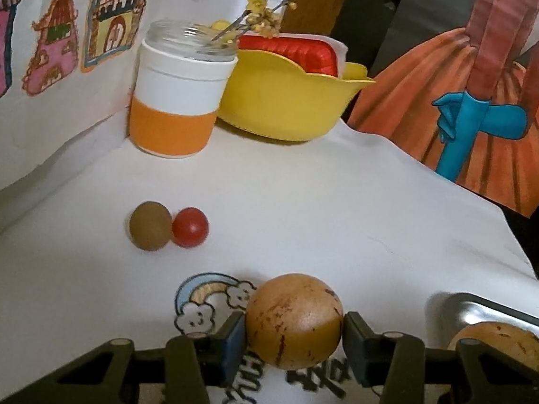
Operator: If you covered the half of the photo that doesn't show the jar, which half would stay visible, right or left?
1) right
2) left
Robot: 2) left
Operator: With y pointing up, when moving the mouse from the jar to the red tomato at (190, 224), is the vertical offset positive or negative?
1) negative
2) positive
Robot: 1) negative
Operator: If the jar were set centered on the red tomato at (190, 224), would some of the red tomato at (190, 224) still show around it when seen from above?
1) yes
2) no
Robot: 2) no
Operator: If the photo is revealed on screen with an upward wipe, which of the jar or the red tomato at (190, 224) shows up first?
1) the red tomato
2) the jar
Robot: 1) the red tomato
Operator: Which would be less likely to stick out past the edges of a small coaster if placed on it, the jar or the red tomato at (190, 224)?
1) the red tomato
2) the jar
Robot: 1) the red tomato
